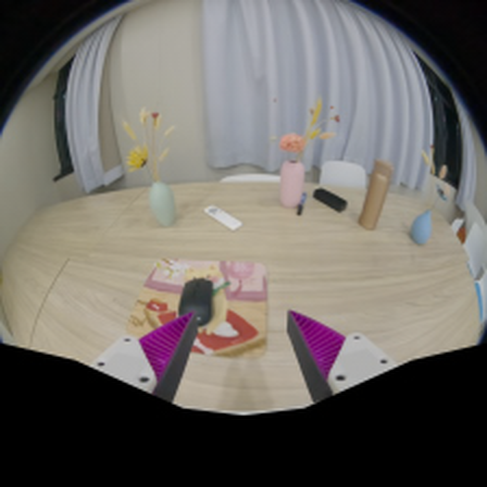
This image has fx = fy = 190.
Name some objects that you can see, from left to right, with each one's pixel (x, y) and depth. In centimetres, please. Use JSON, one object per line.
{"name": "light green vase", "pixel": [164, 207], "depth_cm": 47.4}
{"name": "black computer mouse", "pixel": [196, 296], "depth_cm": 30.8}
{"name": "white remote control", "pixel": [220, 216], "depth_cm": 54.3}
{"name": "colorful mouse pad", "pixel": [240, 290], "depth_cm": 35.5}
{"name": "pink vase", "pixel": [292, 172], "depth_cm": 50.0}
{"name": "dried flower", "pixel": [292, 142], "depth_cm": 41.6}
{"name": "black case", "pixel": [325, 196], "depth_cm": 59.3}
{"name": "white chair", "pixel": [333, 172], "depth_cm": 100.5}
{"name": "brown cylinder", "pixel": [381, 175], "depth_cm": 38.4}

